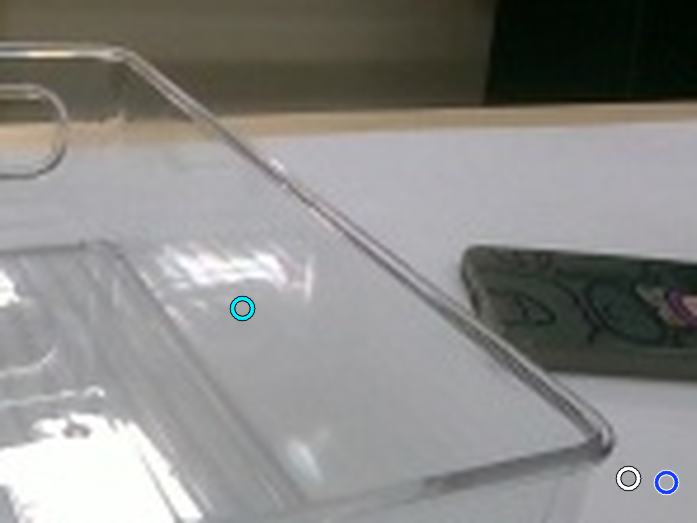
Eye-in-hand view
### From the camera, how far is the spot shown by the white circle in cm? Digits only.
28.5

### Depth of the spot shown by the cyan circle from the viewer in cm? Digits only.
27.7

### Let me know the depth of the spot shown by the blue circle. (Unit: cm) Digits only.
28.6

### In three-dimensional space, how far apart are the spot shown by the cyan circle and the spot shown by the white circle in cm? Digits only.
11.7

